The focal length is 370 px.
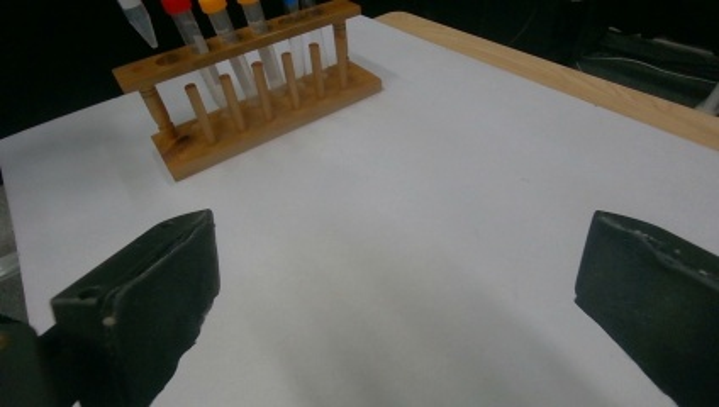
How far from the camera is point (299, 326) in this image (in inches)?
9.02

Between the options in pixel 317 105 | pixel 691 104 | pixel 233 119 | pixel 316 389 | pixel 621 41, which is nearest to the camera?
pixel 316 389

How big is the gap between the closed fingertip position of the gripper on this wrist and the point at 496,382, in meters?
0.14

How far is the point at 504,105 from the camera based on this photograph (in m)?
0.39

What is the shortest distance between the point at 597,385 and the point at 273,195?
9.97 inches

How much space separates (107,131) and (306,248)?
0.29 metres

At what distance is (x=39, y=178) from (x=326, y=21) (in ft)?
1.03

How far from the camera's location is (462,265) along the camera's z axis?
0.25 m

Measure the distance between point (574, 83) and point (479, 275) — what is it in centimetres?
33.0

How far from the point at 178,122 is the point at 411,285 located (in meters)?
0.31

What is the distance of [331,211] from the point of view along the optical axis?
0.30 metres

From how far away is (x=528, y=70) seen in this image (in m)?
0.47

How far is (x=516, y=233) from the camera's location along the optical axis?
0.27m

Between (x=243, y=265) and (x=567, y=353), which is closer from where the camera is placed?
(x=567, y=353)

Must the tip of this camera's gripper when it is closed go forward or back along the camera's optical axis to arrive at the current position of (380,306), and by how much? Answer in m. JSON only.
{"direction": "forward", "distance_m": 0.123}

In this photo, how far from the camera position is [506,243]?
264 millimetres

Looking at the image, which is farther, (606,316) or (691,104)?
(691,104)

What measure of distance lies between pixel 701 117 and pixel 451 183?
0.977 feet

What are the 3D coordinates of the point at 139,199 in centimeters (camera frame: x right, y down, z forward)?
(-19.0, -0.3, 31.8)

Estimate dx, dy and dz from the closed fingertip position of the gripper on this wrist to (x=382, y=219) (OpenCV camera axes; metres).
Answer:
(0.009, 0.006, 0.174)

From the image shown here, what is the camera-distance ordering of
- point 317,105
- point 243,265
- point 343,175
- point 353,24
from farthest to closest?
point 353,24
point 317,105
point 343,175
point 243,265

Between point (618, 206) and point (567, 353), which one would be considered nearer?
point (567, 353)

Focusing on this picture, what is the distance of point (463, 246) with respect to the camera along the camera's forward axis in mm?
264

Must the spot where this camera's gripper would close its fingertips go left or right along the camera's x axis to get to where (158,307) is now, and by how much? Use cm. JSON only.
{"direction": "left", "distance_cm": 4.5}

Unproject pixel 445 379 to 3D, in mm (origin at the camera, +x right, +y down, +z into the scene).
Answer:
(48, 97, 202)

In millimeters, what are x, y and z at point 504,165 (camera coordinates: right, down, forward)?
(127, -33, 322)

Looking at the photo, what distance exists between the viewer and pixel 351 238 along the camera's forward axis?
0.28 meters
